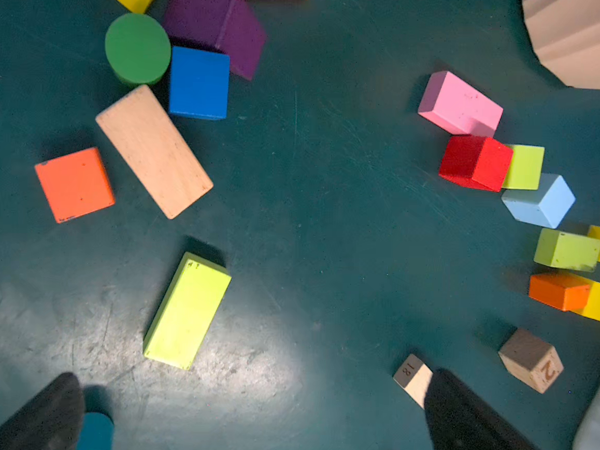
(1) Does the red cube @ column 475, row 159 have to shift right or left so it's in the horizontal middle of the photo?
Solution: left
(2) To place the plain wooden block @ column 137, row 125 at the purple brick @ column 209, row 19, would a person move it down or up in the picture?
Solution: up
(3) Using the red cube @ column 475, row 159 as the anchor, say whether the red-orange block @ column 71, row 176 is right or left of it in the image.
Solution: left
(4) Does the plain wooden block @ column 137, row 125 exceed the width that fits between gripper fingers opened to 2 inches?
Solution: no
